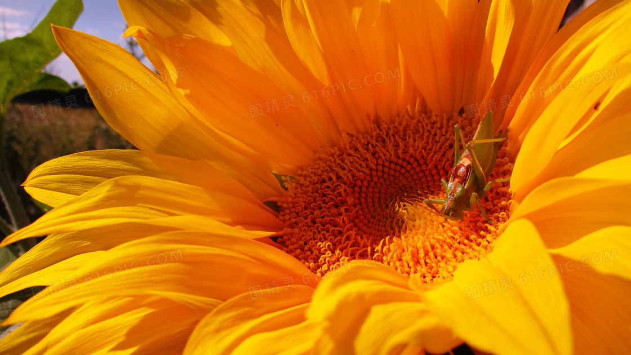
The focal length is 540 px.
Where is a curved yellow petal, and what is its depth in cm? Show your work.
Location: (120, 164)
Endpoints: (27, 177), (247, 189)
Span in pixels = sqrt((247 - 27)^2 + (189 - 177)^2) = 220 px
Actual span ≈ 6.0 cm
Depth = focal length * actual span / span in pixels = 540 * 6.0 / 220 = 14.7 cm
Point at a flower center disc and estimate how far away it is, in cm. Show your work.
Location: (389, 202)
Endpoints: (280, 213), (508, 189)
Span in pixels = sqrt((508 - 280)^2 + (213 - 189)^2) = 229 px
Actual span ≈ 7.5 cm
Depth = focal length * actual span / span in pixels = 540 * 7.5 / 229 = 17.7 cm
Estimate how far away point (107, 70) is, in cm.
14.7
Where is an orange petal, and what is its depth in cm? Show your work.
Location: (148, 206)
Endpoints: (3, 242), (269, 209)
Span in pixels = sqrt((269 - 3)^2 + (242 - 209)^2) = 268 px
Actual span ≈ 6.8 cm
Depth = focal length * actual span / span in pixels = 540 * 6.8 / 268 = 13.7 cm
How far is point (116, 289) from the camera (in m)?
0.113
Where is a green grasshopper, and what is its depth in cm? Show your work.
Location: (470, 173)
Endpoints: (451, 220), (492, 112)
Span in pixels = sqrt((492 - 451)^2 + (220 - 112)^2) = 116 px
Actual span ≈ 3.2 cm
Depth = focal length * actual span / span in pixels = 540 * 3.2 / 116 = 14.9 cm
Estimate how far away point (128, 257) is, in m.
0.116
